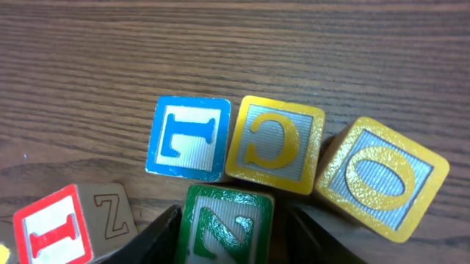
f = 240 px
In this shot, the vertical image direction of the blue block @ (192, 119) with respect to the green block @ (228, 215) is up.
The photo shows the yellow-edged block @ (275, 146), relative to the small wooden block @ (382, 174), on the left.
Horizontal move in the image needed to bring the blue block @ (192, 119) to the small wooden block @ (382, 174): right.
